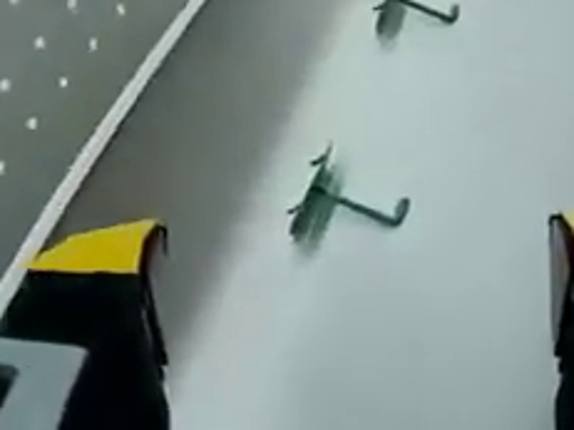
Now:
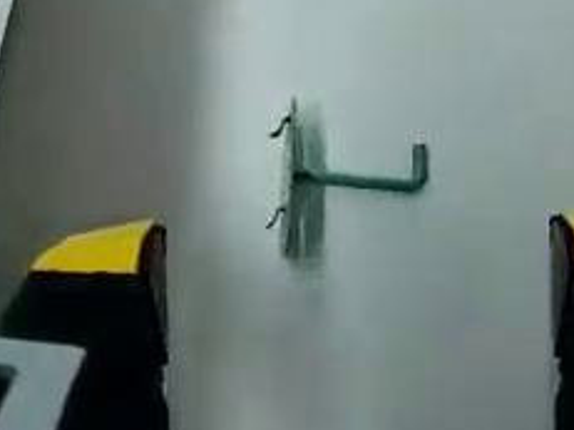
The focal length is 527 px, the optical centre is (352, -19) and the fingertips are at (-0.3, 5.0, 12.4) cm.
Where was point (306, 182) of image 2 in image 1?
[321, 195]
